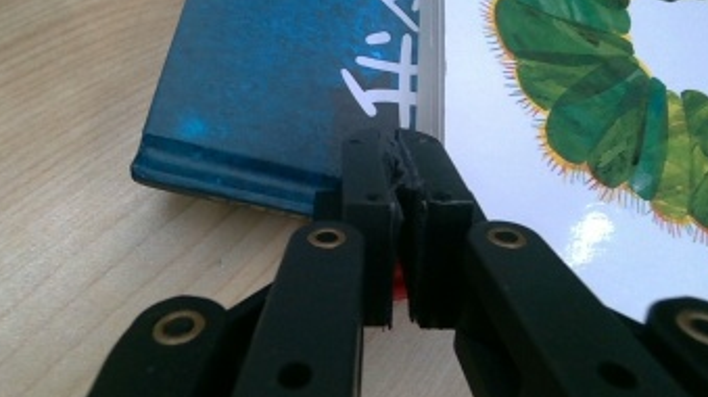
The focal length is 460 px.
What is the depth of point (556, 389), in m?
0.047
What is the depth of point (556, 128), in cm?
11.3
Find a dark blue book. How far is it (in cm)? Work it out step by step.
Position in the image: (289, 72)
Endpoints: (169, 56), (417, 63)
Size in pixels = sqrt((417 - 169)^2 + (63 - 56)^2) = 248 px
Real size: about 6.6 cm
Distance = focal length * real size / size in pixels = 460 * 6.6 / 248 = 12.2 cm
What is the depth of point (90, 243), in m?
0.121
